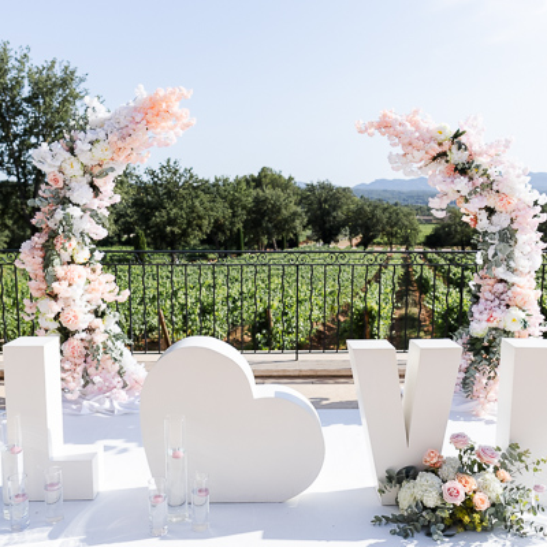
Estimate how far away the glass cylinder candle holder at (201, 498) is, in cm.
251.6
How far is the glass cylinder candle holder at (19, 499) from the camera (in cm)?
249.4
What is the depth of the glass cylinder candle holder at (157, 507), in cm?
244.1
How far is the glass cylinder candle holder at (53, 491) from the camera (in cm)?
257.8
